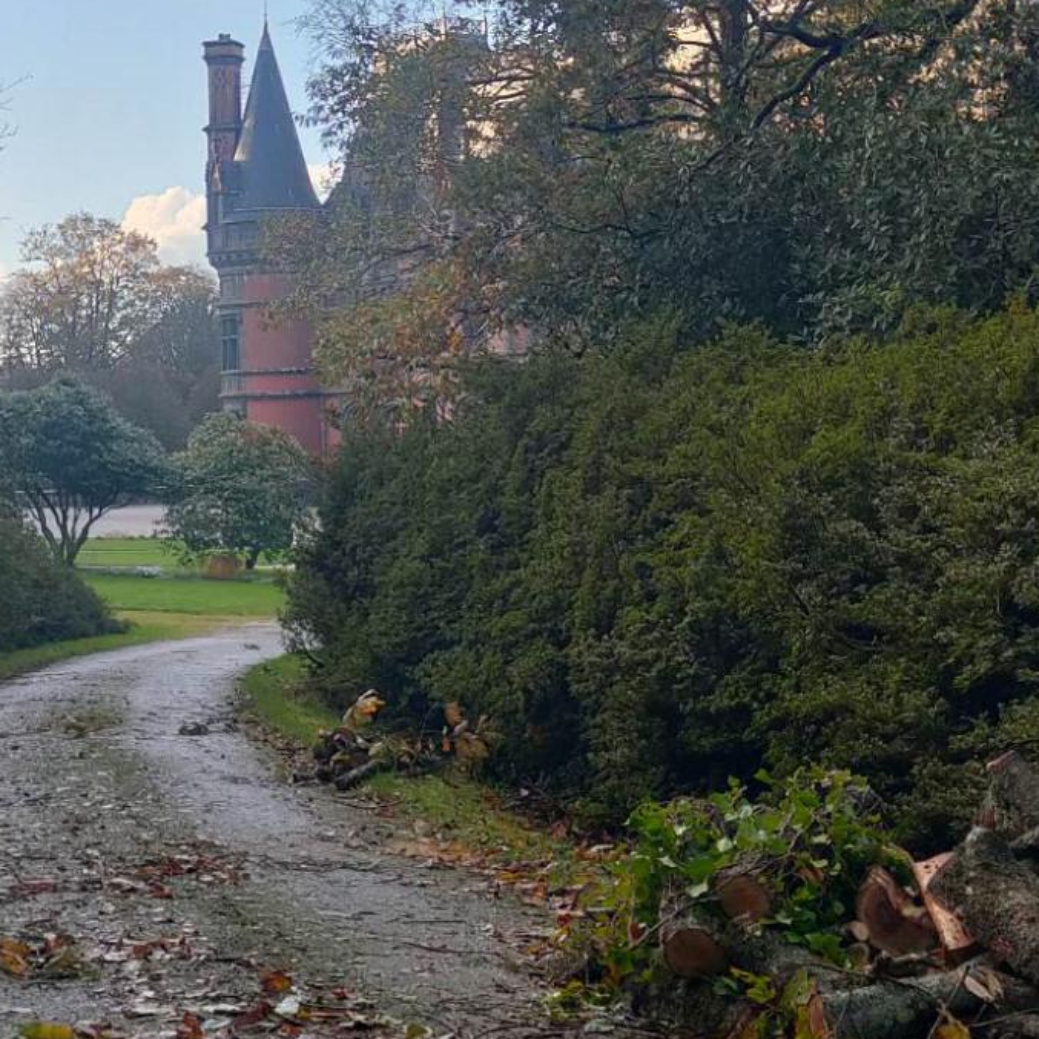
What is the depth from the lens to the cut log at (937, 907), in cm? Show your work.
Opposite edges: (935, 854), (955, 955)
Actual span across the line of sight ≈ 37.0 cm
Span in the image = √((955 - 935)² + (955 - 854)²) = 103 px
Focal length ≈ 1860 px
Depth = focal length · actual span / span in the image = 1860 · 37.0 / 103 = 668.2 cm
